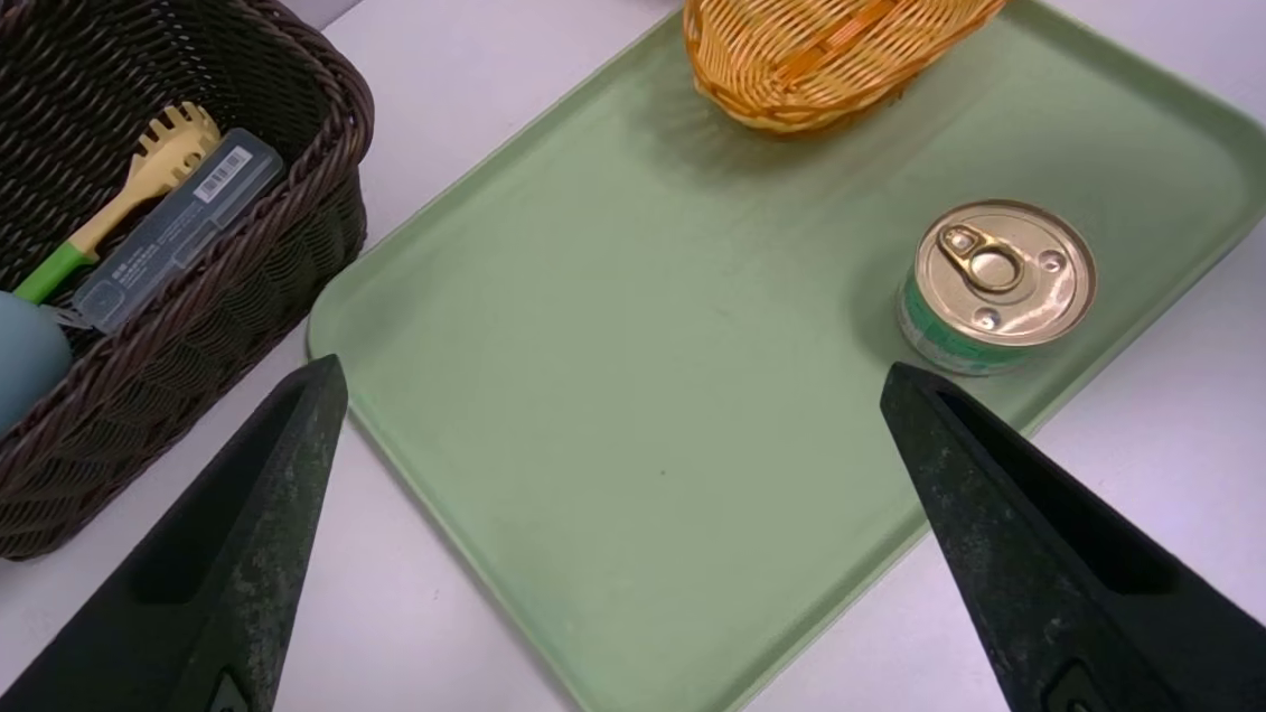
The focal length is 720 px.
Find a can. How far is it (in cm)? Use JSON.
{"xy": [999, 289], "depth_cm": 27.9}
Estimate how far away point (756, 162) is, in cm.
35.7
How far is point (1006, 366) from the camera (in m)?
0.29
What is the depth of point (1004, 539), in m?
0.09
